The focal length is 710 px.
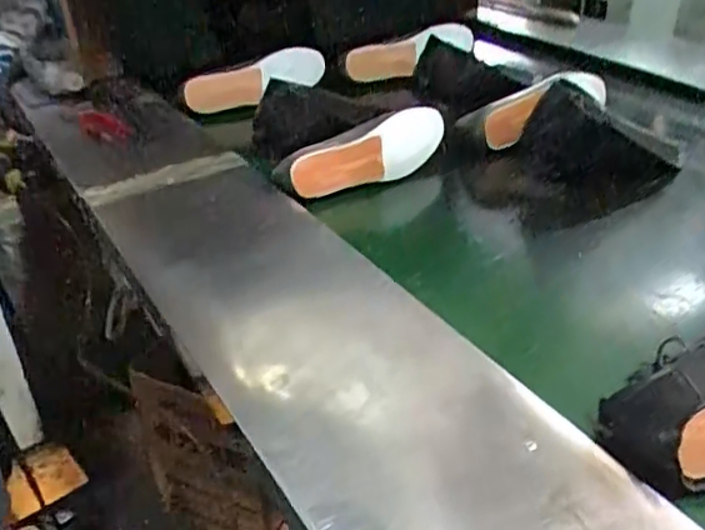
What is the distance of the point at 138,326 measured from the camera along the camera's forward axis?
128.8 cm

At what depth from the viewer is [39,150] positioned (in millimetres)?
1353

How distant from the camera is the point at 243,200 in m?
1.06

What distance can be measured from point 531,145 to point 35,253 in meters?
0.91

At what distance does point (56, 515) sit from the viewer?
1.30 meters

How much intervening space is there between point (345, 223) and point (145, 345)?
47.9cm

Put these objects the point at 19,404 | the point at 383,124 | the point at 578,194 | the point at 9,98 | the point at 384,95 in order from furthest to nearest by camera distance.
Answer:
the point at 384,95 > the point at 19,404 > the point at 9,98 > the point at 578,194 > the point at 383,124

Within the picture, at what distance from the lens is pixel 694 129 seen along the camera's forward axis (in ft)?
4.01

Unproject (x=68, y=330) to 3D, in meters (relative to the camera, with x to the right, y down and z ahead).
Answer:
(-0.534, 0.123, 1.342)

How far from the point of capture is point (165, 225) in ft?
3.38

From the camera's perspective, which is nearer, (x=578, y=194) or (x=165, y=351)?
(x=578, y=194)

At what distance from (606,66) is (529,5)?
0.97 m

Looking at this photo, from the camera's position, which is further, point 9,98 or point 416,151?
point 9,98

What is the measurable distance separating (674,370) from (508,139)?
23.08 inches

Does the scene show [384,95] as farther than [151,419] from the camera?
Yes

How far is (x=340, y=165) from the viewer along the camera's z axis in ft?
3.21

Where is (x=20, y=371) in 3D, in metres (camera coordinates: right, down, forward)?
(-0.646, 0.208, 1.391)

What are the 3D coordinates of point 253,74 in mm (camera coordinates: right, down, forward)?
(-178, -341, 1280)

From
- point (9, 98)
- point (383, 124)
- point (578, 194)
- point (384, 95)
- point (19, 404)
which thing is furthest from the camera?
point (384, 95)

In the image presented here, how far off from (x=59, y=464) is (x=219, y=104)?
733mm

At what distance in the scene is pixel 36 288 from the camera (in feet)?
4.43

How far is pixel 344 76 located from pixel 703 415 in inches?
40.40

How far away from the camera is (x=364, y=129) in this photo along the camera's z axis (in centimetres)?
103.3
